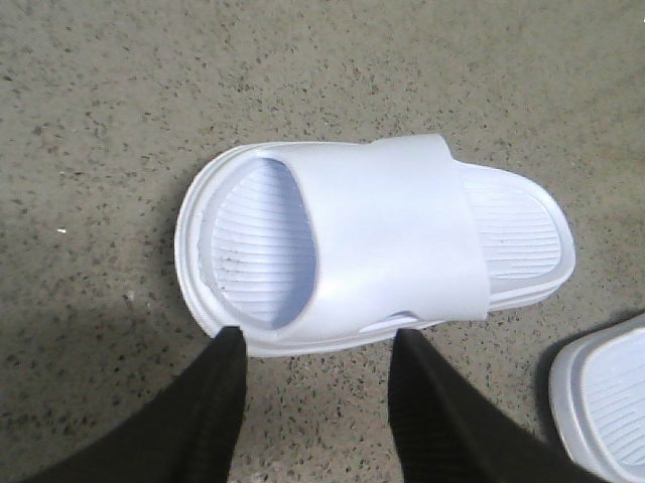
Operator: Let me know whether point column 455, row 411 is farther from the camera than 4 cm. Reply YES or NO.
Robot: YES.
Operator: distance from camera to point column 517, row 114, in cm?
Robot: 37.4 cm from the camera.
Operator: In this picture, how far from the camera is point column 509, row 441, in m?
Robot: 0.072 m.
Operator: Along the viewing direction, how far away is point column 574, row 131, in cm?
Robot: It's 40.7 cm away.
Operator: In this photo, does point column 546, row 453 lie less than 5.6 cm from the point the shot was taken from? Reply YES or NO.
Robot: NO.
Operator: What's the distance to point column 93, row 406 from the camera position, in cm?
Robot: 17.6 cm.
